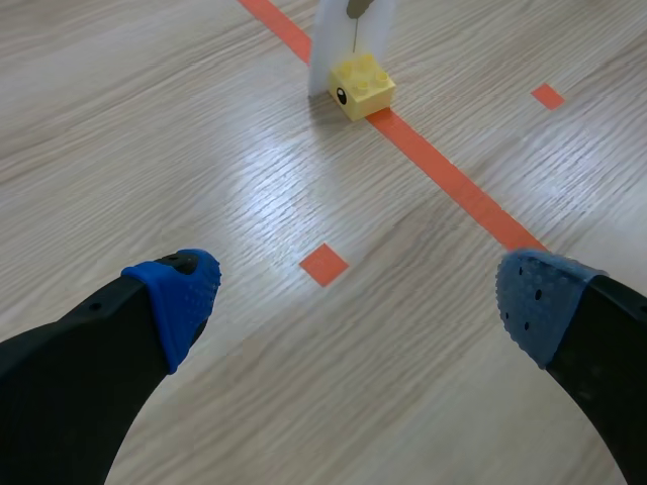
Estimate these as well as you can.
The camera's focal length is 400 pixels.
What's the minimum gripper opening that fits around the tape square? 20 mm
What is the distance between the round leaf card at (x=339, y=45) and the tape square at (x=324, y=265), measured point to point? 135 mm
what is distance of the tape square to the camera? 227 mm
